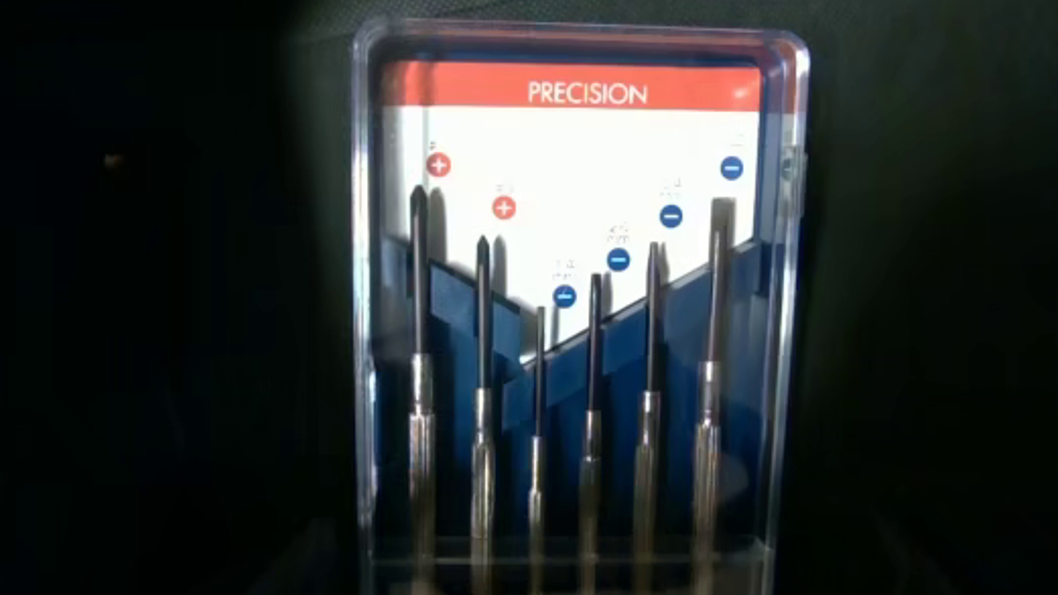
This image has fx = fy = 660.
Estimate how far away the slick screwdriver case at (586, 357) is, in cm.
12.3
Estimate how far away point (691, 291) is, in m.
0.122
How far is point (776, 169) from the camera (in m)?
0.120
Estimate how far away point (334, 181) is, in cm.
11.7
